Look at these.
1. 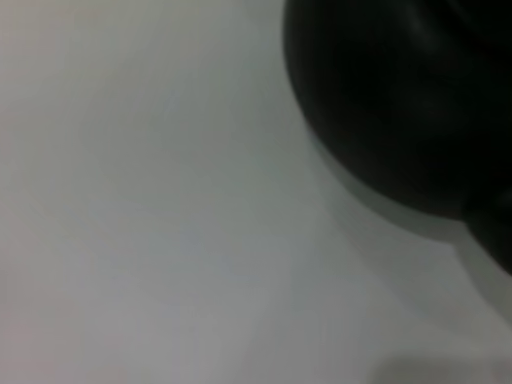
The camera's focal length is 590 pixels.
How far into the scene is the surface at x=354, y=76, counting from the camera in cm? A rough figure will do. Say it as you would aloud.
sixteen centimetres
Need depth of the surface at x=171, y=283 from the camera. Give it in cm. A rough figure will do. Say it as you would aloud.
twenty-two centimetres
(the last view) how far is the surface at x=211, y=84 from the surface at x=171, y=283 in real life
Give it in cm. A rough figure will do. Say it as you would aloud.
eight centimetres
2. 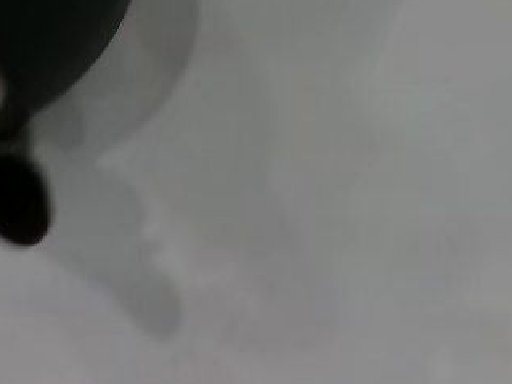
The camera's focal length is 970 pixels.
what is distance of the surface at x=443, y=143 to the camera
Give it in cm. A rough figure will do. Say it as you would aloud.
twenty-nine centimetres
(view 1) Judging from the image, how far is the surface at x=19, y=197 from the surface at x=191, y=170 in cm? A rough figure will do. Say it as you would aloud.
six centimetres
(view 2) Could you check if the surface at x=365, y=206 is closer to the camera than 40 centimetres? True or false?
true
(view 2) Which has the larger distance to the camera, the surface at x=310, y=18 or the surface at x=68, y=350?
the surface at x=310, y=18
